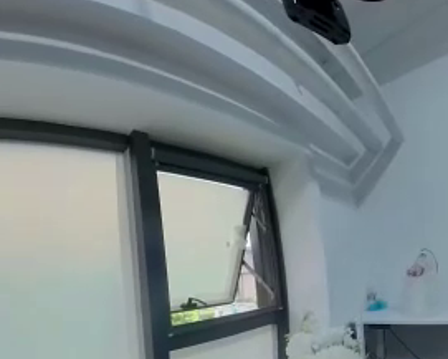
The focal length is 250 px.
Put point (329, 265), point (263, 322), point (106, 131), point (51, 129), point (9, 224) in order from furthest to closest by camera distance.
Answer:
point (329, 265), point (263, 322), point (106, 131), point (51, 129), point (9, 224)

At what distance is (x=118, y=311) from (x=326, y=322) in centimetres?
115.2

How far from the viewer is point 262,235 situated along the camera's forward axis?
5.303ft

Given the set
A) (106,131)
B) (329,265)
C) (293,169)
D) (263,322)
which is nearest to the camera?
(106,131)

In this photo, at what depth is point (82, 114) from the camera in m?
0.869

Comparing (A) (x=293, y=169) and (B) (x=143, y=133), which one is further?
(A) (x=293, y=169)

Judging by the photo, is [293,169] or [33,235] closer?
[33,235]

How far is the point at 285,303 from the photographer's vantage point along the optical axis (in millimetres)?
1462

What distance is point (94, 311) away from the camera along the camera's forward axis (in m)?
0.723

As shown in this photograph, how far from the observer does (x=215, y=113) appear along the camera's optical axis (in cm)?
109.6

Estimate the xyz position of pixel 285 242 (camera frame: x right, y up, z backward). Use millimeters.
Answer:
(380, -360, -1575)

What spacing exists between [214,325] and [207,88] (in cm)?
104.6

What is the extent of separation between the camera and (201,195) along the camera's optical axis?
1453 mm

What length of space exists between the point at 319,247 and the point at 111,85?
4.234 feet

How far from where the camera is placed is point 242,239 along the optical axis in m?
1.646

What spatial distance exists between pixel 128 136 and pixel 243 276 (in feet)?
3.700

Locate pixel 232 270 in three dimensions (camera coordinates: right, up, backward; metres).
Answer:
(0.071, -0.539, -1.512)

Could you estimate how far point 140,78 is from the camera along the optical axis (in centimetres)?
85.9

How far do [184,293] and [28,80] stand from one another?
1145 millimetres

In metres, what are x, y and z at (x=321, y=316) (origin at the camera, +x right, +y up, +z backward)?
(0.598, -0.710, -1.336)

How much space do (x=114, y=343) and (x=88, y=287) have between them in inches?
9.75

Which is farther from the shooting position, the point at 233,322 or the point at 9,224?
the point at 233,322

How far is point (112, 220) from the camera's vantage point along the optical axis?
3.049ft
